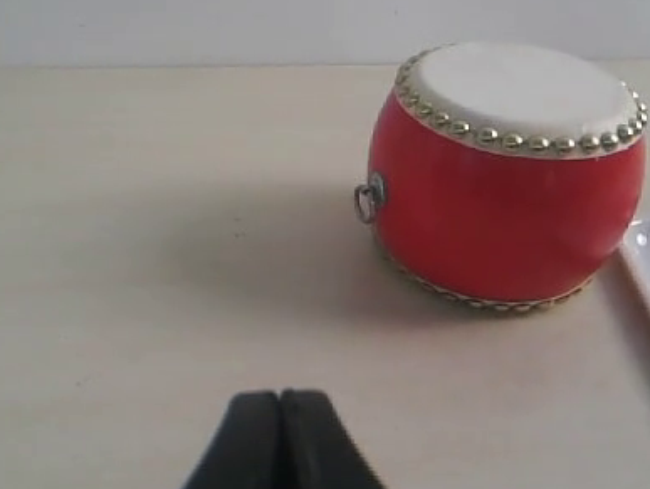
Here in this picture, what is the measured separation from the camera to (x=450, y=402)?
36.4 cm

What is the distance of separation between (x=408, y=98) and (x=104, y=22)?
1.105 ft

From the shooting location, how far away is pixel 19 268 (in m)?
0.415

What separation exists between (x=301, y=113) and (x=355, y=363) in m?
0.271

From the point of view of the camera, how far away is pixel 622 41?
2.425 ft

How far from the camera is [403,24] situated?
2.246ft

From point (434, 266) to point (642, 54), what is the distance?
45.4cm

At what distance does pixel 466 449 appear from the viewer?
343 millimetres

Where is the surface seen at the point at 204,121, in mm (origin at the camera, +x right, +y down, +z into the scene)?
(-85, -86, 576)

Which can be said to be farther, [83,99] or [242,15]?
[242,15]

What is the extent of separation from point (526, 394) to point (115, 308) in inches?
7.66

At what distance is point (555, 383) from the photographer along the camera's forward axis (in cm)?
38.0

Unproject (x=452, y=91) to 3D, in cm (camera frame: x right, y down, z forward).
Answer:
(5.8, -7.0, 38.4)

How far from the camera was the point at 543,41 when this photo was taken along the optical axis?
72.2 centimetres

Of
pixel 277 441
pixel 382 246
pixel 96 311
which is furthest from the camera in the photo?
pixel 382 246

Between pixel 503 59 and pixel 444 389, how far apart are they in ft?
0.550

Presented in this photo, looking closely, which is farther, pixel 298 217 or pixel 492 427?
pixel 298 217

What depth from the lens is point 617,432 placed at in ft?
1.179

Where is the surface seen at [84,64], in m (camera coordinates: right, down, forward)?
(-0.190, -0.143, 0.644)

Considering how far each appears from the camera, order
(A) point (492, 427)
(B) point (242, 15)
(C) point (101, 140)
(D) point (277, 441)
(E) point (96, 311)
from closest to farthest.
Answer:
(D) point (277, 441), (A) point (492, 427), (E) point (96, 311), (C) point (101, 140), (B) point (242, 15)

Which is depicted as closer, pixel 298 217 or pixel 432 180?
pixel 432 180

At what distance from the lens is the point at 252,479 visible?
0.296ft

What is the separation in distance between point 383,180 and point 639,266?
0.483 ft
